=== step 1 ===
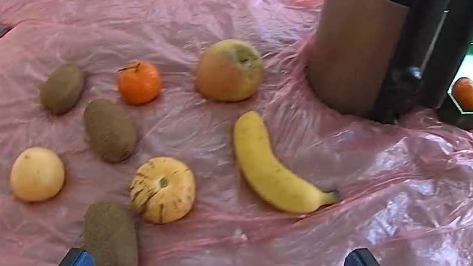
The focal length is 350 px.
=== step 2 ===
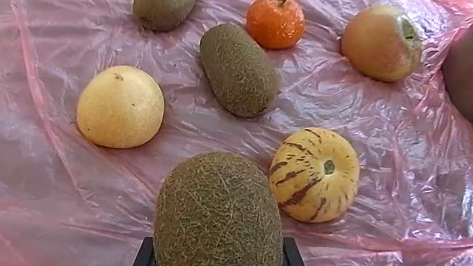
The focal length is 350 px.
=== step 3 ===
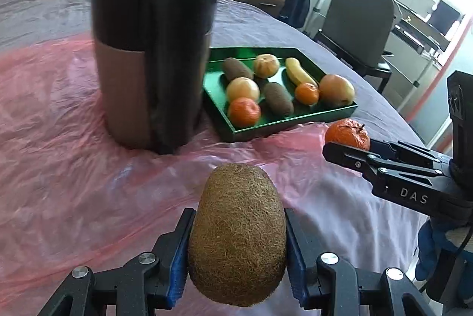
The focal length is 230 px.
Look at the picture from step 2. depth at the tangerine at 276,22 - 25.1cm
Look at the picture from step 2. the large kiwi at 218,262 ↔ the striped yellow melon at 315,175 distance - 10.5cm
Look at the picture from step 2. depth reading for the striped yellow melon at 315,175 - 17.9cm
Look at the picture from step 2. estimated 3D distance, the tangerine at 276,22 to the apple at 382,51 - 9.1cm
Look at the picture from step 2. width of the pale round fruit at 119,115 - 5.2cm
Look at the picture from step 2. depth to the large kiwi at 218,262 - 9.0cm
